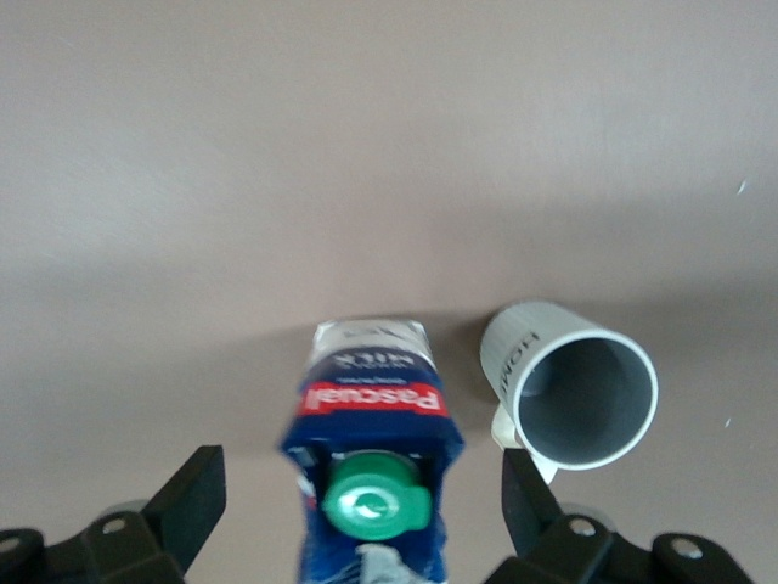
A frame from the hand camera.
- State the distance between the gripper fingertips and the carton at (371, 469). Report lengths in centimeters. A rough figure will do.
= 1
